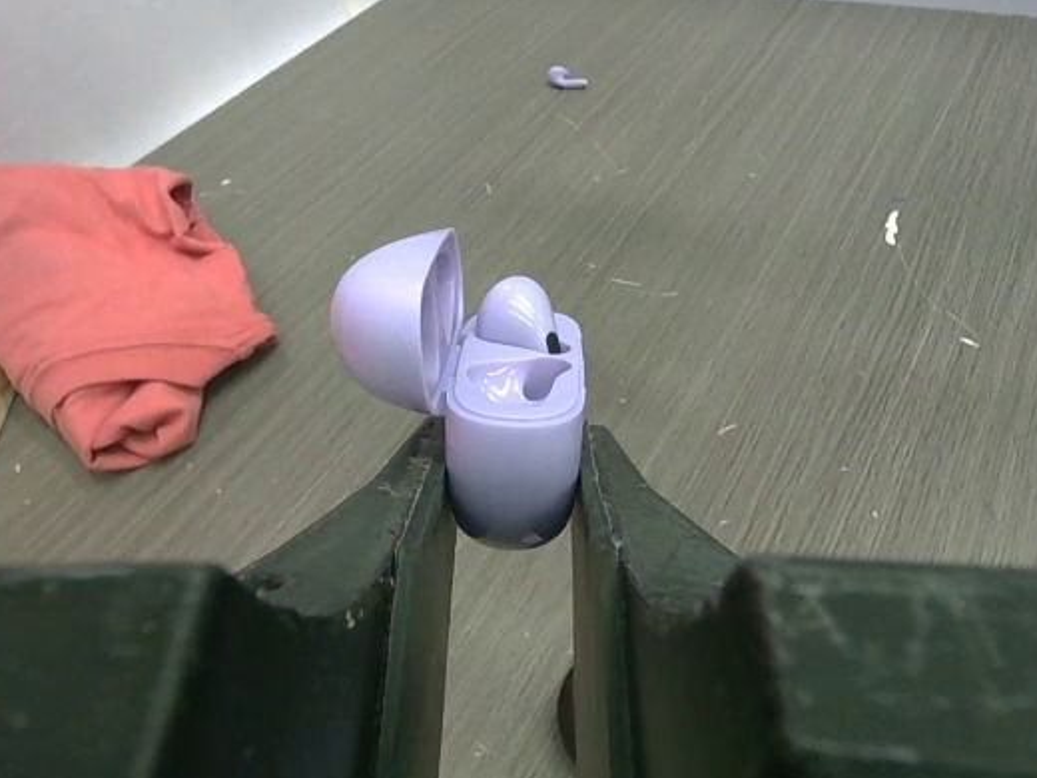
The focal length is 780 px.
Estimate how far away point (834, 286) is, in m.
0.402
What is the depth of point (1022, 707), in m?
0.031
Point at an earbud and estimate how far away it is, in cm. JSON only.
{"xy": [515, 314], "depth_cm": 12.9}
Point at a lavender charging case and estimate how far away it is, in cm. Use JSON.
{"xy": [511, 403], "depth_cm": 11.1}
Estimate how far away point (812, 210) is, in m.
0.449
